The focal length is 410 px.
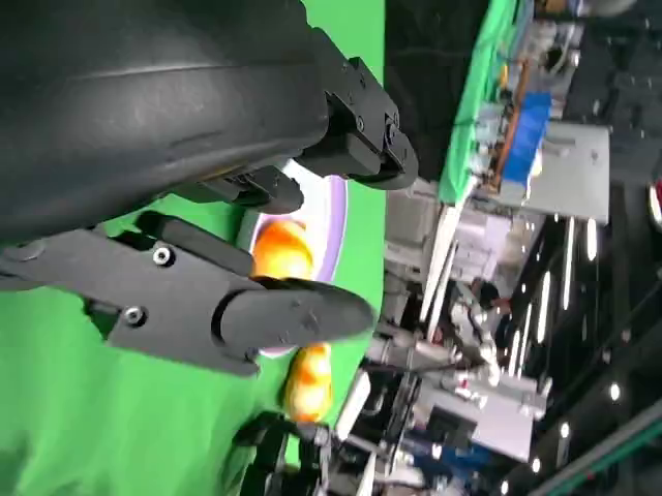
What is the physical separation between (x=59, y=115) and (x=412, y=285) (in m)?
4.671

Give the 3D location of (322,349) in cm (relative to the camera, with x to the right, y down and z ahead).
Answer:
(-1.7, 12.1, 49.1)

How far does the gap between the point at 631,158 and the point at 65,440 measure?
249.2 cm

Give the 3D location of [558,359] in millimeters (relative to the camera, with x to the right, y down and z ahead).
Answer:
(2736, 1361, 4994)

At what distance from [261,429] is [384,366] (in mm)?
2660

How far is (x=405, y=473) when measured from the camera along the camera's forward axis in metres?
3.623

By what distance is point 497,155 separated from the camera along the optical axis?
3.740 ft

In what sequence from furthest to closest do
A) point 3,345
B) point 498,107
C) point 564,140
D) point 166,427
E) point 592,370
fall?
point 592,370
point 564,140
point 498,107
point 166,427
point 3,345

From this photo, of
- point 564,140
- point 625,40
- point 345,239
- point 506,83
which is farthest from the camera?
point 625,40

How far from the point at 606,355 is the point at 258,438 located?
15.597ft

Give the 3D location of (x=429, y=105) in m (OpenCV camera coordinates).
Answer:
(0.231, -0.357, 1.005)

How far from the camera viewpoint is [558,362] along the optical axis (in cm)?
496.4

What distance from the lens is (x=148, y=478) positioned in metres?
0.271

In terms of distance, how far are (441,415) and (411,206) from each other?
2.128 meters

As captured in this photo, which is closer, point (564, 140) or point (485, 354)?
point (564, 140)

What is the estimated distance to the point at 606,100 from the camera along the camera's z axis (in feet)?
6.826

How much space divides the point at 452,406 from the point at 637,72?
2336mm

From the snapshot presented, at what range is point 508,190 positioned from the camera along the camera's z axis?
132.1 centimetres

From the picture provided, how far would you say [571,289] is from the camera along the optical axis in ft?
17.314

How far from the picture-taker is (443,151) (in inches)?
42.59

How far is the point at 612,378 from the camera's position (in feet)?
12.525

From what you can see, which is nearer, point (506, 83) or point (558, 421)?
point (506, 83)

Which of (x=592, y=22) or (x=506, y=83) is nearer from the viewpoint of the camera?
(x=506, y=83)
